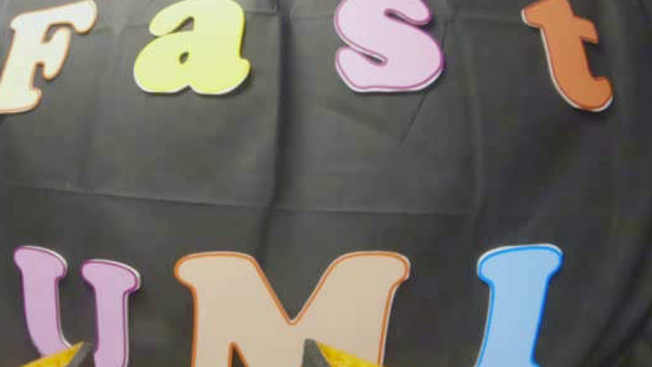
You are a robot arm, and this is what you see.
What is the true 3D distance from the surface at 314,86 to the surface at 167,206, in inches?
Around 12.9 inches.
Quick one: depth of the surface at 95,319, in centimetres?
About 60.2 centimetres from the camera.
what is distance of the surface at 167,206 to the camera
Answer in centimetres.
It's about 62.7 centimetres away.
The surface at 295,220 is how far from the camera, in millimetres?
Estimated at 622 millimetres.
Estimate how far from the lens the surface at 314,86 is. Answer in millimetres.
I'd say 659 millimetres.
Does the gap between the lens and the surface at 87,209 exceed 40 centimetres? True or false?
true
